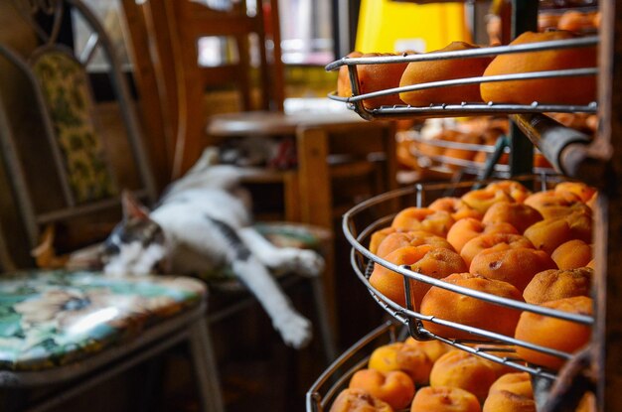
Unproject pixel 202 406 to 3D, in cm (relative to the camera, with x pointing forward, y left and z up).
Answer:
(116, 21, -39)

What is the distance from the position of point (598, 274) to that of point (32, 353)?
2.61 feet

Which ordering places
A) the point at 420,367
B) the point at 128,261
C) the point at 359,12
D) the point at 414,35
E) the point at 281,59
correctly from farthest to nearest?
the point at 359,12 → the point at 414,35 → the point at 281,59 → the point at 128,261 → the point at 420,367

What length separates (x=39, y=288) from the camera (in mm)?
1131

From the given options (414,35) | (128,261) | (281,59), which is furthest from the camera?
(414,35)

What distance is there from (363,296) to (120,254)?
1.00 m

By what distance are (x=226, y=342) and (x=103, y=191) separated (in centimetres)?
72

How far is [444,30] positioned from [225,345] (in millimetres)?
1773

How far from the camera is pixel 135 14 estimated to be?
1809mm

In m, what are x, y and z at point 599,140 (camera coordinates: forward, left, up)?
(0.30, -0.15, 0.03)

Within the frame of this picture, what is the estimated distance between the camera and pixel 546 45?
33 centimetres

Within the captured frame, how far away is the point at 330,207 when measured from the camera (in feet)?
6.07

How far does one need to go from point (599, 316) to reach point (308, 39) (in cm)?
447

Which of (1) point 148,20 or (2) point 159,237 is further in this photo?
(1) point 148,20

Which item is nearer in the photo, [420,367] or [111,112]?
[420,367]

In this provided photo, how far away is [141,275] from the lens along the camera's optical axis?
1.27m

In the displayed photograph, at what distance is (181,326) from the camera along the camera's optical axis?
3.69 ft

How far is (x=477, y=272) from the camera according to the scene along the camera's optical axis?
483mm

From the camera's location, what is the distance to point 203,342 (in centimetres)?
117

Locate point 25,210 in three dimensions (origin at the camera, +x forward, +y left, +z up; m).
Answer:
(1.31, 0.62, -0.01)

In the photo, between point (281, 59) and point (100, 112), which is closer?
point (100, 112)

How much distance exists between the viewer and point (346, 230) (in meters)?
0.54

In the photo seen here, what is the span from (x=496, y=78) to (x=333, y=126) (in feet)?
4.87
